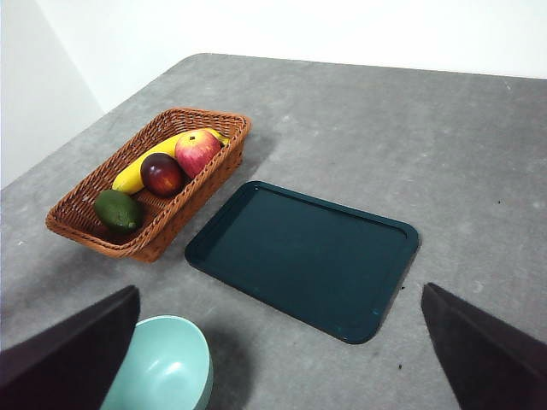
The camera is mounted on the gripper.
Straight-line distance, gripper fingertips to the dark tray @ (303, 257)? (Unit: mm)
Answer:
352
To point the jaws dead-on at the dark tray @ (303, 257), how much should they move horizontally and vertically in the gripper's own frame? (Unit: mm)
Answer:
28 right, 160 down
